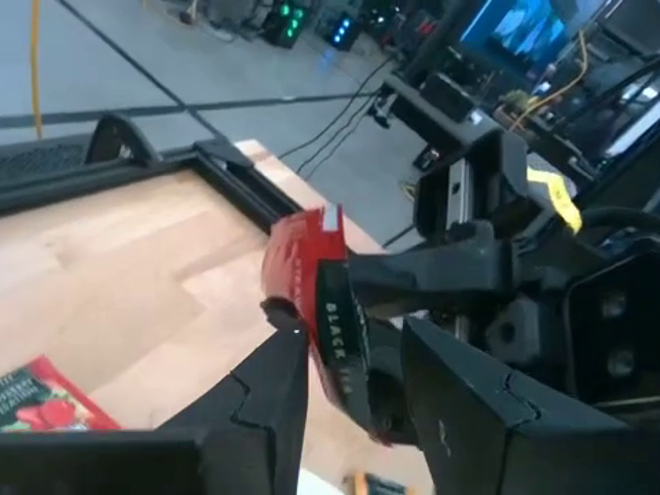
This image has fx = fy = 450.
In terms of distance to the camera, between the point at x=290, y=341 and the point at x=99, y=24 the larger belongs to the point at x=99, y=24.
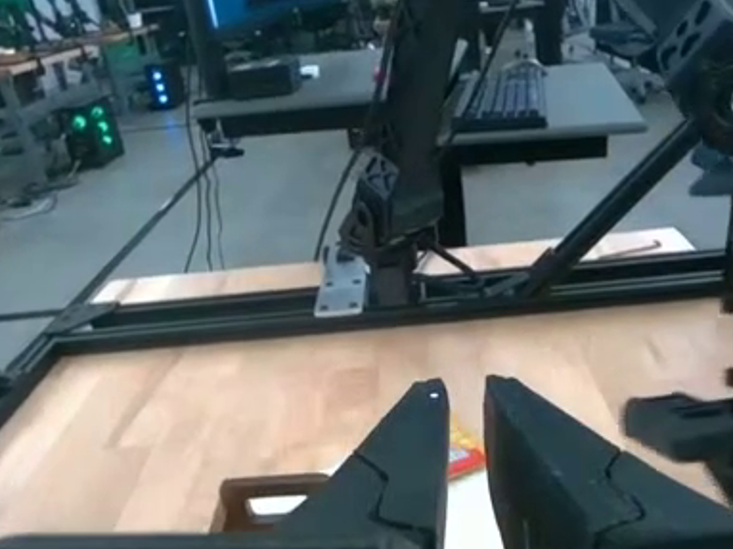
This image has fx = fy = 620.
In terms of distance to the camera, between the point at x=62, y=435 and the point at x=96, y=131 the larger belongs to the point at x=96, y=131.
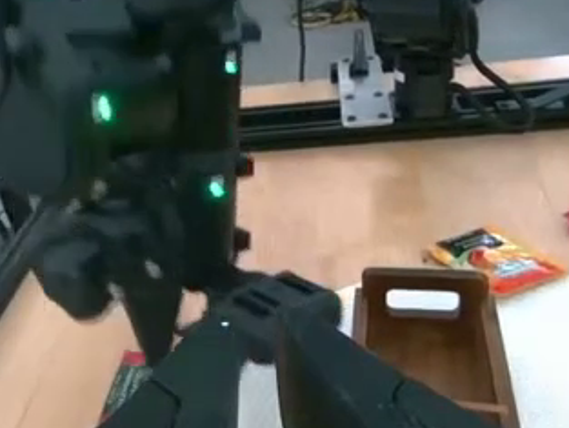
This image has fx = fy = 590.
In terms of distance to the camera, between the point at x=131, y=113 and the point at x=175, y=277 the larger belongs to the point at x=175, y=277.
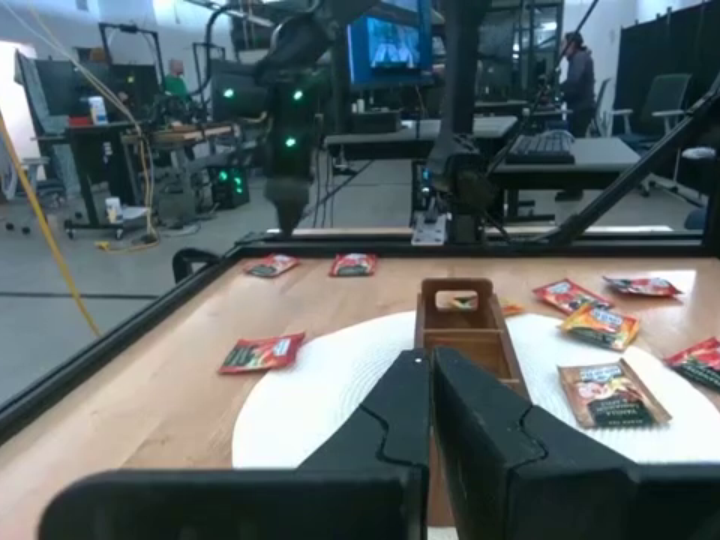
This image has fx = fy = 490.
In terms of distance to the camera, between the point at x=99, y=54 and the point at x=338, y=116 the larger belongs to the point at x=99, y=54.
